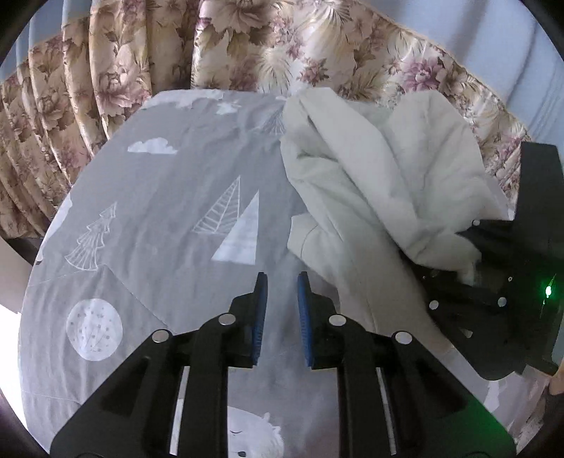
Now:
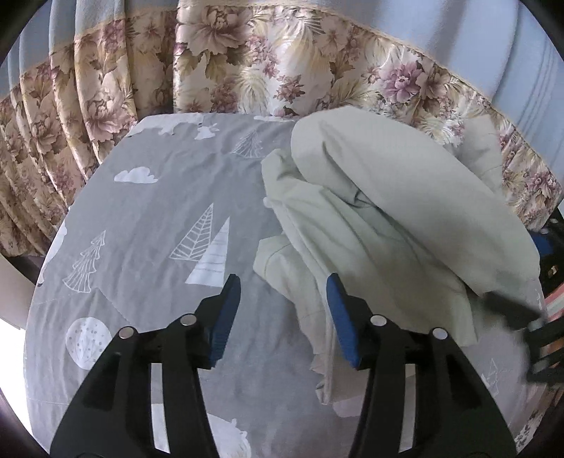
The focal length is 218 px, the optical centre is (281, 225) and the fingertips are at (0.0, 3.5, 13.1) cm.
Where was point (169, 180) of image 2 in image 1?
[189, 153]
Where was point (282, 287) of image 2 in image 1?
[320, 268]
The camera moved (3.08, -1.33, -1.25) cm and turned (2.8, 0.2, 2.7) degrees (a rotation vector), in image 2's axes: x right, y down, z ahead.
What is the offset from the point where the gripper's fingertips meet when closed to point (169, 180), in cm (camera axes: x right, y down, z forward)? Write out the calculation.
Match in image 1: (189, 153)
Lens distortion: too large to triangulate
Depth: about 25.1 cm
Right of the camera: about -14.5 cm
Down from the camera: about -5.8 cm
Offset = (right, down, depth) - fingertips = (-14.5, -5.8, 25.1) - (0.0, 3.5, 13.1) = (-14.5, -9.3, 12.0) cm
Is that point where the fingertips would close? no
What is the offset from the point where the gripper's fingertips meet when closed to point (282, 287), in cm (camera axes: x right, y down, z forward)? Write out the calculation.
Match in image 1: (320, 268)
Lens distortion: small
Without the rotation = (320, 268) rotated by (-2.8, -0.2, -2.7) degrees = (322, 277)
Shift in x = 322 - 282 = 40 px
Pixels from centre = 322 - 281 = 41 px
Depth = (focal length * move right - pixels from centre * move ahead) / shift = (218 * 3.08 - 41 * (-1.25)) / 40 = (671.44 - (-51.25)) / 40 = 722.69 / 40 = 18.1 cm
Right of the camera: about 0.1 cm
Down from the camera: about 5.3 cm
Offset = (right, down, depth) - fingertips = (0.1, 5.3, 18.1) - (0.0, 3.5, 13.1) = (0.1, 1.8, 5.0) cm
Is that point where the fingertips would close? no
